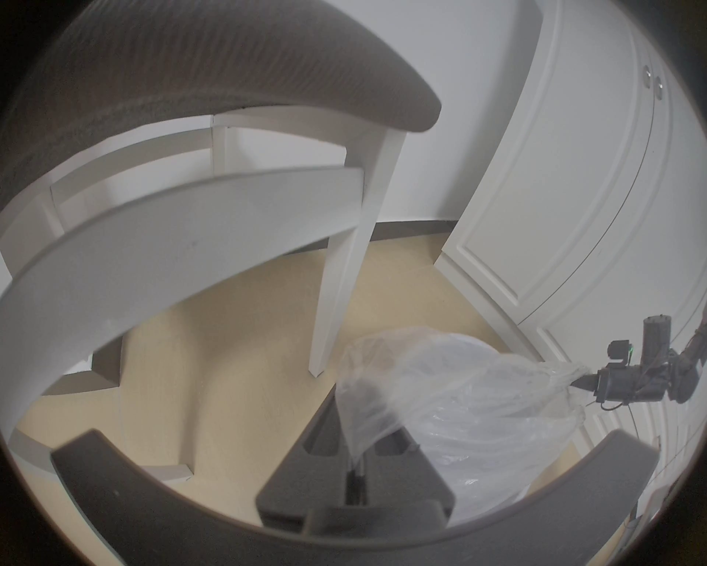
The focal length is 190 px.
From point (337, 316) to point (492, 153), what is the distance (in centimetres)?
115.8

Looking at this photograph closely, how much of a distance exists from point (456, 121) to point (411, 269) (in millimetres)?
608

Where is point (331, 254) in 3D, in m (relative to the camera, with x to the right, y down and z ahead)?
(-0.018, -0.025, 0.160)

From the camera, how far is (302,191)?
0.080 metres

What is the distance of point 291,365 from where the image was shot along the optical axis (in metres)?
0.375

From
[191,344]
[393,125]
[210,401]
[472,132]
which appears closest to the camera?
[393,125]

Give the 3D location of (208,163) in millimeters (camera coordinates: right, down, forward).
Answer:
(-309, -256, 304)

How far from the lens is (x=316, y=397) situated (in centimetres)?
34.2

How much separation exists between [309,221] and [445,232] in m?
1.172

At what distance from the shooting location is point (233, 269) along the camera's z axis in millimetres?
74

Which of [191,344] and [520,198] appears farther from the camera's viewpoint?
[520,198]

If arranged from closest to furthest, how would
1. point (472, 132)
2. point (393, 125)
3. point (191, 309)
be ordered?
1. point (393, 125)
2. point (191, 309)
3. point (472, 132)

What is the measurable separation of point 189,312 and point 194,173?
0.326 meters

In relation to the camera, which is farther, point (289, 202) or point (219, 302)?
point (219, 302)

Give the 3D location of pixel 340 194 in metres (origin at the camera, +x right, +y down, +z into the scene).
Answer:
(-0.007, -0.049, 0.100)

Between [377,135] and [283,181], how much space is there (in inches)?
2.40

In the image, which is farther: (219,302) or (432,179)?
(432,179)

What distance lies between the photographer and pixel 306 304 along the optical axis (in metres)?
0.495

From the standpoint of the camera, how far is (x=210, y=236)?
0.058 meters

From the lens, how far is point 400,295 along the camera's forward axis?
60.6 centimetres

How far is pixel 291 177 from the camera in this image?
0.071 meters

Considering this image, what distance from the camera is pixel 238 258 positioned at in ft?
0.238

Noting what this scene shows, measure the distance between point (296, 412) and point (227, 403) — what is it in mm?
136
